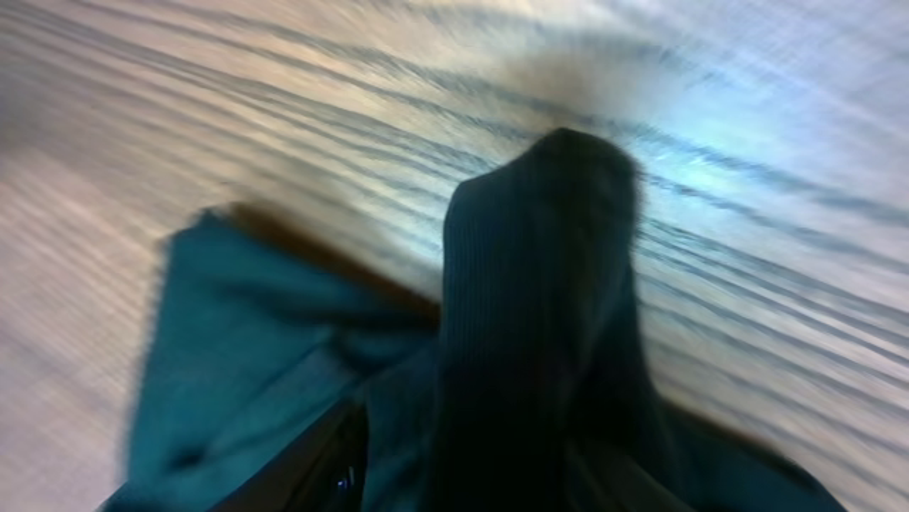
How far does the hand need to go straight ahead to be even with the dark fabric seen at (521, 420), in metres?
0.010 meters.
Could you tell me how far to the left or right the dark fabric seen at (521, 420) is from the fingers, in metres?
0.017 meters right.
